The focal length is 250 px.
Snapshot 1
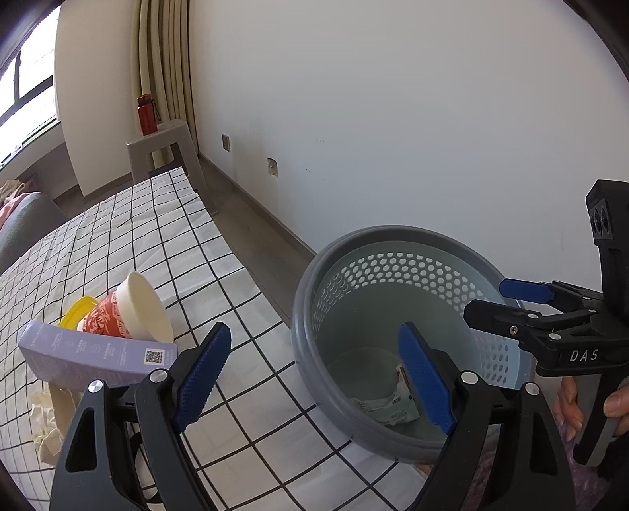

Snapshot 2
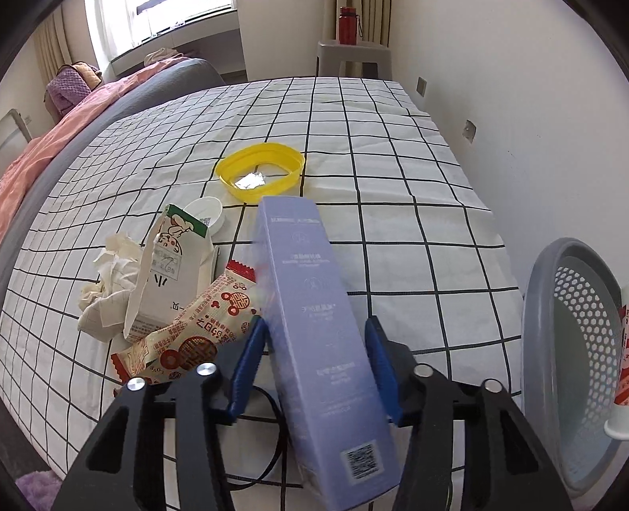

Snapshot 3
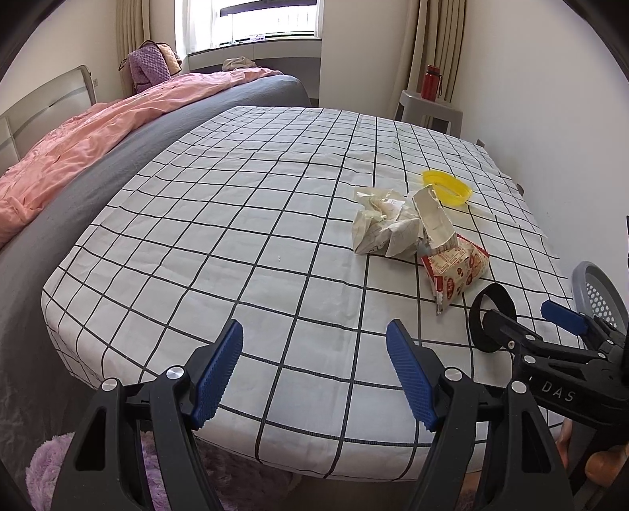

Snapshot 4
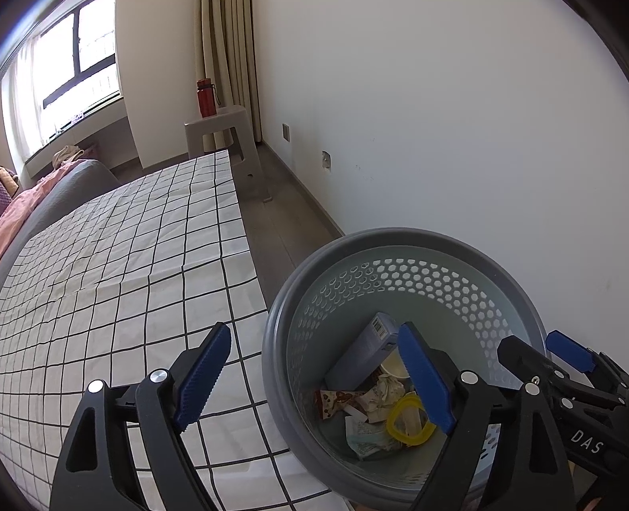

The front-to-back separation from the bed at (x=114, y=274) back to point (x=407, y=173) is 24.3 cm.
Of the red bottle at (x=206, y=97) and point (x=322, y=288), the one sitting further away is the red bottle at (x=206, y=97).
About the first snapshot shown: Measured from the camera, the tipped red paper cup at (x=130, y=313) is 14.0 cm away.
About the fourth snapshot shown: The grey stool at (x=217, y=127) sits 86.8 cm from the camera.
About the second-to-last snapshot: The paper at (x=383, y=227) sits 19.6 cm from the camera.
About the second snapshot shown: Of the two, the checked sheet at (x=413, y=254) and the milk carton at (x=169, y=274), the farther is the checked sheet.
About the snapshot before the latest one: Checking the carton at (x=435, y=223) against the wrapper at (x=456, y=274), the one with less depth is the wrapper.
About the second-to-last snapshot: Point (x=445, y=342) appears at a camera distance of 15.9 cm.
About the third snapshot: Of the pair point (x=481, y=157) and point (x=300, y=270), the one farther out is point (x=481, y=157).
